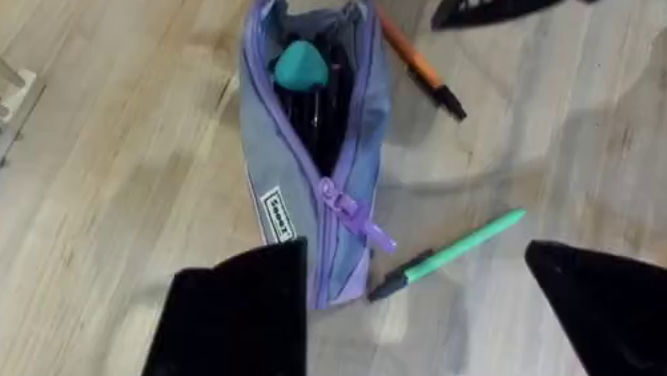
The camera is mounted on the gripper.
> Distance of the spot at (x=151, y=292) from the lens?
About 34.9 cm
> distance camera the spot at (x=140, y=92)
About 39.1 cm
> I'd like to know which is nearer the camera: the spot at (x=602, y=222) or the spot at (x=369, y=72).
The spot at (x=369, y=72)
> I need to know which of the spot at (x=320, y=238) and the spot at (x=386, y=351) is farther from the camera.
The spot at (x=386, y=351)
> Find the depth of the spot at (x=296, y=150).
About 30.2 cm
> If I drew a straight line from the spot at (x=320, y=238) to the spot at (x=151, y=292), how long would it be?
About 14.2 cm
